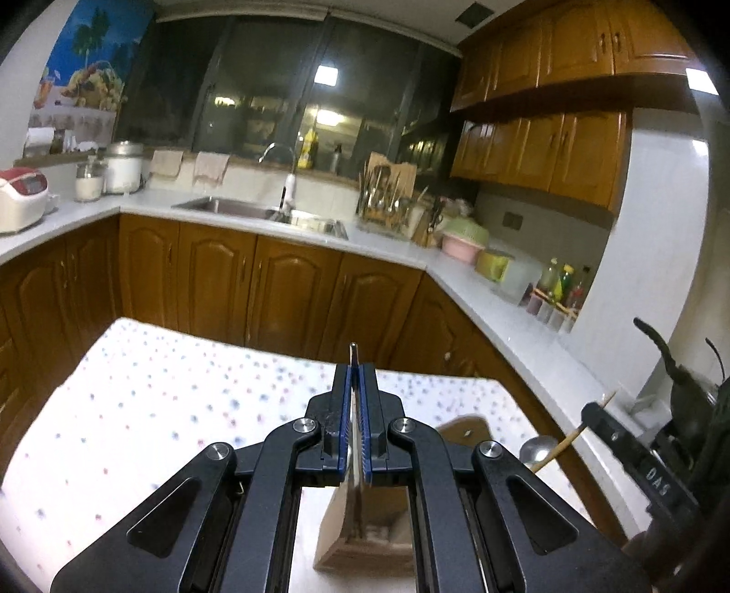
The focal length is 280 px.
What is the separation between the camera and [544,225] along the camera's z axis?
1.120m

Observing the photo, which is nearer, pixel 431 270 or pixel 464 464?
pixel 464 464

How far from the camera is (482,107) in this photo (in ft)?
3.678

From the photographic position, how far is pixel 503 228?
4.708ft

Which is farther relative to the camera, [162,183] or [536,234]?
[162,183]

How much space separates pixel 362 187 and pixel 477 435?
135.5 centimetres

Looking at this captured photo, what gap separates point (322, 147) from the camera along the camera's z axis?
145.7cm

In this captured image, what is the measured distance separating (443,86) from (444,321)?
5.322ft

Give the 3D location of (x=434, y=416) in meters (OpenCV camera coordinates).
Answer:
(0.132, 0.185, 0.407)

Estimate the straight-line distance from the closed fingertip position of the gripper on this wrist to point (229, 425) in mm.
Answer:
254

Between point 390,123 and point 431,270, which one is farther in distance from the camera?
point 390,123

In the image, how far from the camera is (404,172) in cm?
140.5

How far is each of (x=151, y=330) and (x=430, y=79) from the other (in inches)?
79.85

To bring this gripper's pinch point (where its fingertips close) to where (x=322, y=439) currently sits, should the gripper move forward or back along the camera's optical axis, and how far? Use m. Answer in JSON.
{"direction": "back", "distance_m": 0.055}

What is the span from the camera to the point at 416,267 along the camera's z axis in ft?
3.844

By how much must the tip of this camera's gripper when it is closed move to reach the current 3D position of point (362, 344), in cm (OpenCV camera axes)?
(5.1, 17.4, 117.1)

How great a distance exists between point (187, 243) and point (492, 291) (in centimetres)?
126.5

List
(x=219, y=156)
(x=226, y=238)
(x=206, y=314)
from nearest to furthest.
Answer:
(x=226, y=238) → (x=206, y=314) → (x=219, y=156)

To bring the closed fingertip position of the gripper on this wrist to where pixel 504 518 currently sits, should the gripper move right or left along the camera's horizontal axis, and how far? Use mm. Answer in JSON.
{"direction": "right", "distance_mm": 32}

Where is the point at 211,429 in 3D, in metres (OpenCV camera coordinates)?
(-0.168, 0.155, 0.283)

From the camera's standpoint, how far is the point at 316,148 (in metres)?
1.428

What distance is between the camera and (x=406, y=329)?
124.1 centimetres

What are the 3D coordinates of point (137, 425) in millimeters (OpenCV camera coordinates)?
(-254, 150, 237)

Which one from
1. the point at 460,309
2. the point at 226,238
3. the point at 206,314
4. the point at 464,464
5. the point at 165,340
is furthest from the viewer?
the point at 206,314

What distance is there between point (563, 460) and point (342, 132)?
5.995ft

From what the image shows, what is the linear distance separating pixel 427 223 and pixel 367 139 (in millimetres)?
664

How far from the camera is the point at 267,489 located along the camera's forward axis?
50 millimetres
